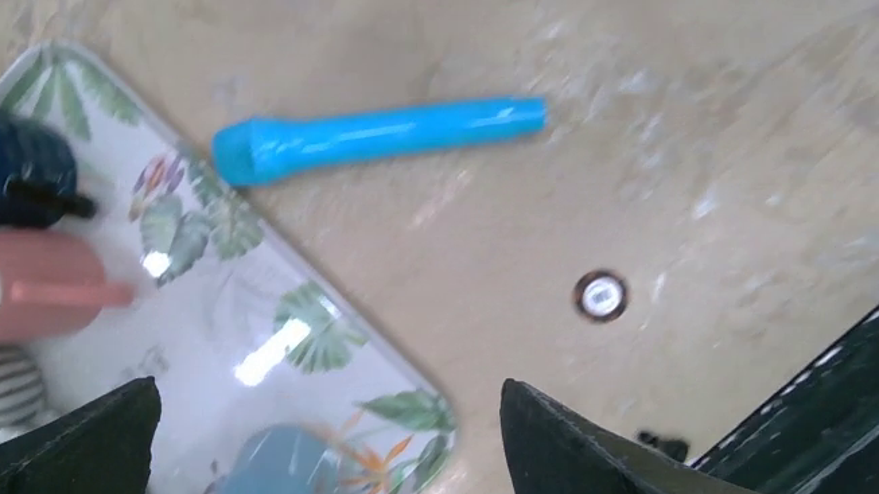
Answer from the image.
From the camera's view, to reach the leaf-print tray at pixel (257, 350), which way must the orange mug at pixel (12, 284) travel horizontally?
right
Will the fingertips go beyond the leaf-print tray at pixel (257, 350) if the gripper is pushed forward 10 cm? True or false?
false
